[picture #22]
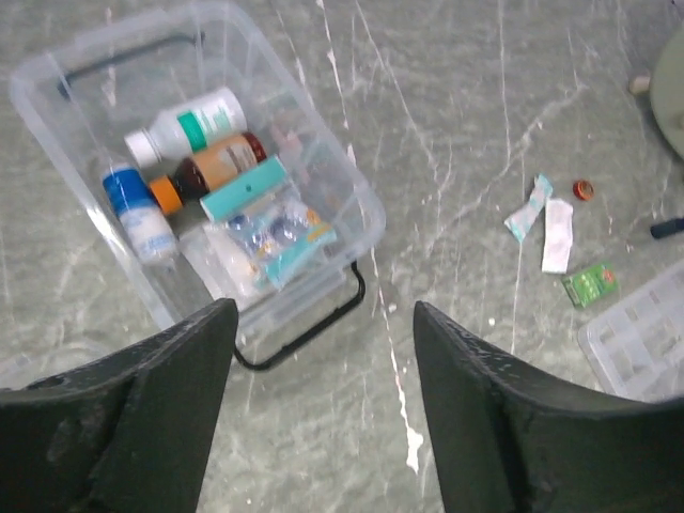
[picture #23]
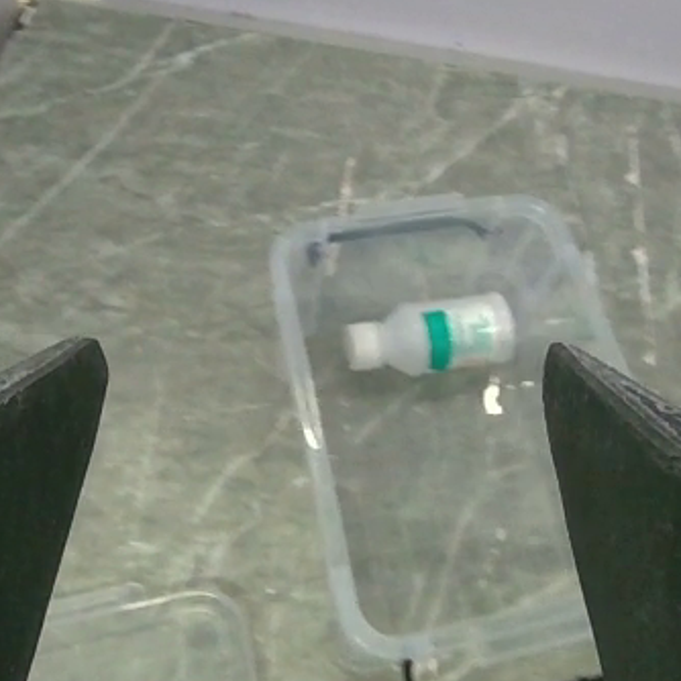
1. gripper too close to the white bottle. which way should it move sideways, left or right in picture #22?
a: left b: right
b: right
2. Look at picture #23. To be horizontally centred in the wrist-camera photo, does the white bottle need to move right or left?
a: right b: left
b: left
